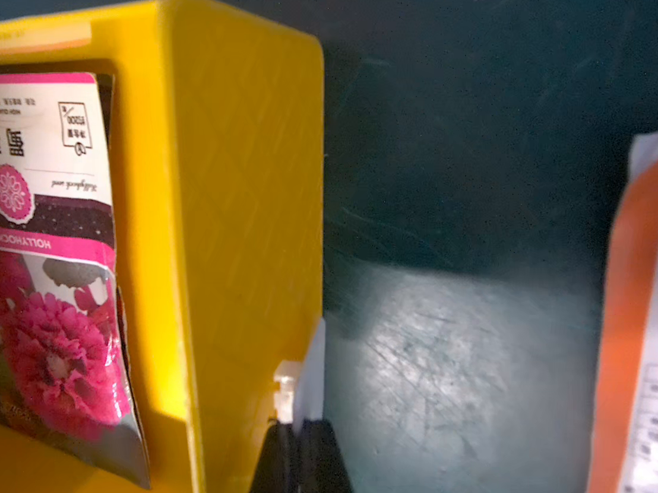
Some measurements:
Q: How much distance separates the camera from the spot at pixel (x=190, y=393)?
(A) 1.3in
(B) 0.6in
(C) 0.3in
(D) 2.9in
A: (D) 2.9in
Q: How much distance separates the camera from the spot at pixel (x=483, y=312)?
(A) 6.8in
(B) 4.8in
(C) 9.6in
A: (B) 4.8in
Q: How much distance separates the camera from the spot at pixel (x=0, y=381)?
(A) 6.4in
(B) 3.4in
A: (A) 6.4in
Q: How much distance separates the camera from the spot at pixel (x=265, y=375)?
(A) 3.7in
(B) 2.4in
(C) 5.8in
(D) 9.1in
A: (A) 3.7in
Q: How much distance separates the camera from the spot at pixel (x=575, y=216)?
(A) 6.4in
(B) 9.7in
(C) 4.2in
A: (C) 4.2in
